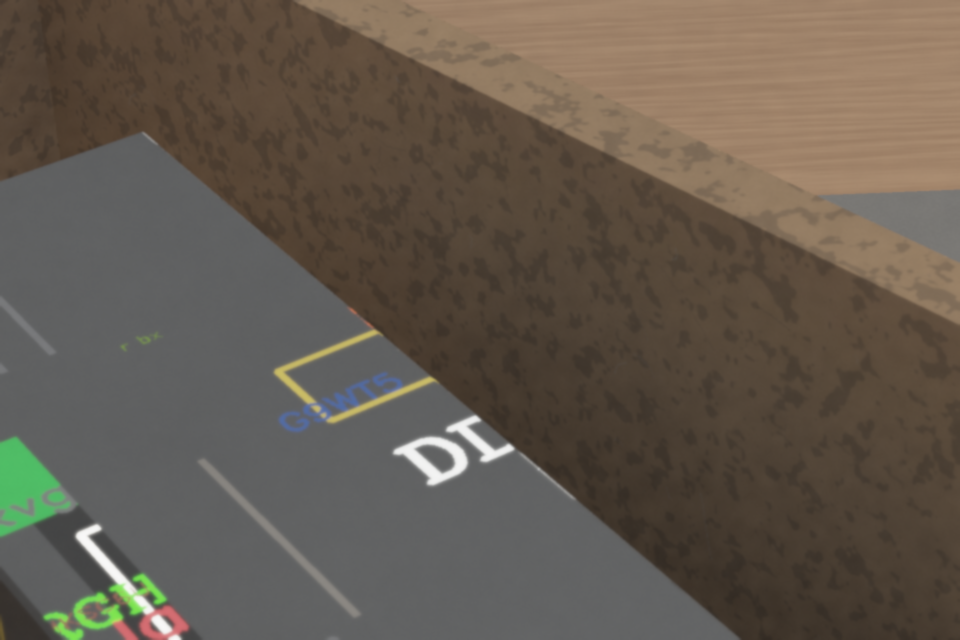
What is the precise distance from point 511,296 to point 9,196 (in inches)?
3.26

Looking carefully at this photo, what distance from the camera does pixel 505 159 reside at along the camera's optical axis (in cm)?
43.0

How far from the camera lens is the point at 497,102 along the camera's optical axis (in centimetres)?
42.5

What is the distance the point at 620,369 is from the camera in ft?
1.412

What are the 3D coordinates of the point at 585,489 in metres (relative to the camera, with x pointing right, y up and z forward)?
(0.017, -0.028, 0.451)

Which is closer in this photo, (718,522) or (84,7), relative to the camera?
(718,522)

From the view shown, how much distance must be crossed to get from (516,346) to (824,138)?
84.64 inches

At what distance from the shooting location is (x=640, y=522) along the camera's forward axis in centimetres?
44.4

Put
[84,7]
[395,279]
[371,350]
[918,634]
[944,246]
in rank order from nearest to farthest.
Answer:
[371,350]
[918,634]
[395,279]
[84,7]
[944,246]

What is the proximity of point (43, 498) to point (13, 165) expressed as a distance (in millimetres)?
187

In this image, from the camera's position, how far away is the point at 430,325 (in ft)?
1.524

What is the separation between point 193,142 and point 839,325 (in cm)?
15.2

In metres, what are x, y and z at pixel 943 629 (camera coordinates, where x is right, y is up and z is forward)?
(0.067, -0.045, 0.399)

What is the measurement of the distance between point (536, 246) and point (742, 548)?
57 millimetres

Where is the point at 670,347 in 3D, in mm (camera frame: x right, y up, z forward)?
(29, -4, 419)

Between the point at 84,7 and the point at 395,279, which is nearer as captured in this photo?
the point at 395,279

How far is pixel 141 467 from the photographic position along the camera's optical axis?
1.168 ft

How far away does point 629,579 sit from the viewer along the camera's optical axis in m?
0.334

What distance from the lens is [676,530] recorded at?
0.437 metres

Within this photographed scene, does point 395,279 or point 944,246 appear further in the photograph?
point 944,246

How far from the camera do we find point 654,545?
44.3cm

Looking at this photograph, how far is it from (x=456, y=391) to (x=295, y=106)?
0.055 metres

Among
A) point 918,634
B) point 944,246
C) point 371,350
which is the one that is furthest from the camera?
point 944,246
